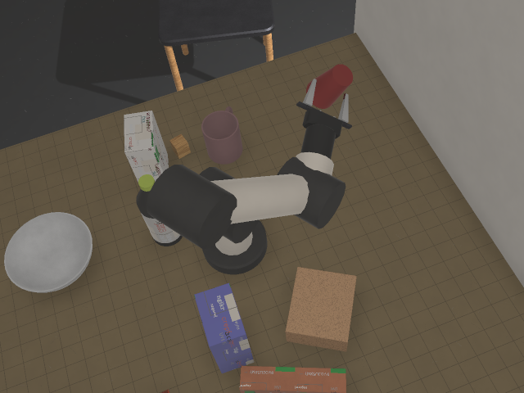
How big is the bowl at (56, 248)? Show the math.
Physical size ≈ 18.0 cm
Edge pixels: (7, 273), (89, 232)
Size in the image = √((89 - 7)² + (273 - 232)²) = 92 px
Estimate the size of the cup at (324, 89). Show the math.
Physical size ≈ 10.7 cm
Edge pixels: (313, 103), (345, 66)
Size in the image = √((345 - 313)² + (103 - 66)²) = 49 px
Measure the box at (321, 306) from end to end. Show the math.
Physical size ≈ 14.2 cm
Edge pixels: (315, 345), (327, 271)
Size in the image = √((327 - 315)² + (345 - 271)²) = 75 px
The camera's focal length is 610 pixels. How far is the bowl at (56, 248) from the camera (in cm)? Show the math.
Distance = focal length · physical size / size in the image = 610 · 18.0 / 92 = 119.3 cm
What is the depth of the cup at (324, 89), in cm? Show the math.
Distance = focal length · physical size / size in the image = 610 · 10.7 / 49 = 133.2 cm
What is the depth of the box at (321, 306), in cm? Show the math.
Distance = focal length · physical size / size in the image = 610 · 14.2 / 75 = 115.5 cm
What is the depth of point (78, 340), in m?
1.214
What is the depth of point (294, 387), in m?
1.095
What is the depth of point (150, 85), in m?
2.778
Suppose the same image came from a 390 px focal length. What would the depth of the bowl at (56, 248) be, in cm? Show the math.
Distance = focal length · physical size / size in the image = 390 · 18.0 / 92 = 76.3 cm
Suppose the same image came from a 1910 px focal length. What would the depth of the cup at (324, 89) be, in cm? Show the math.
Distance = focal length · physical size / size in the image = 1910 · 10.7 / 49 = 417.1 cm
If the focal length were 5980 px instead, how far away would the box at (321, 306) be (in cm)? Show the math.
Distance = focal length · physical size / size in the image = 5980 · 14.2 / 75 = 1132.2 cm
